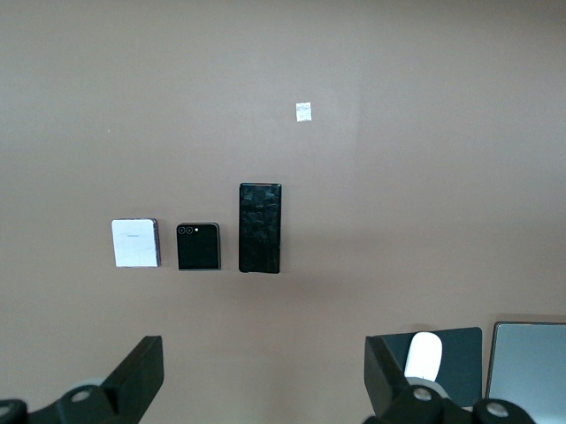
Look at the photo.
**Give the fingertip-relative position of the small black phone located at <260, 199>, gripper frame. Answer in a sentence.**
I'd say 1.3 in to the left, 2.1 in up and 16.9 in forward.

